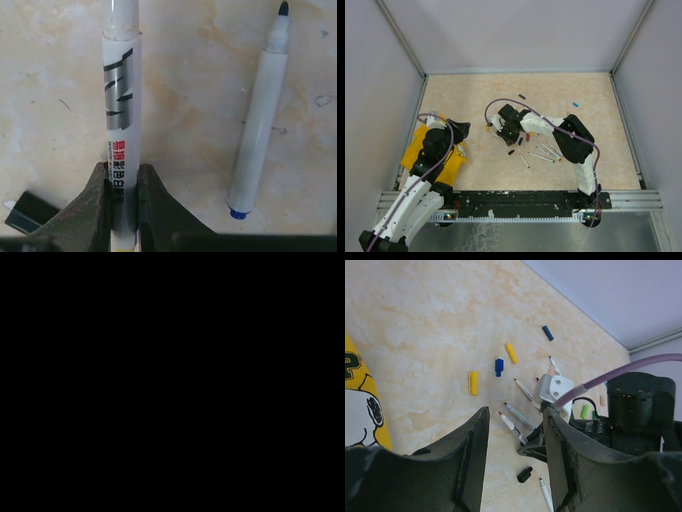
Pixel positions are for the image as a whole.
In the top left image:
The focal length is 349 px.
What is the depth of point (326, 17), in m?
0.119
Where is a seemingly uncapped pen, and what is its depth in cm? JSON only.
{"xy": [121, 54], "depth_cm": 9.2}
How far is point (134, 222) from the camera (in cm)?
12.6
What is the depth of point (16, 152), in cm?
15.5
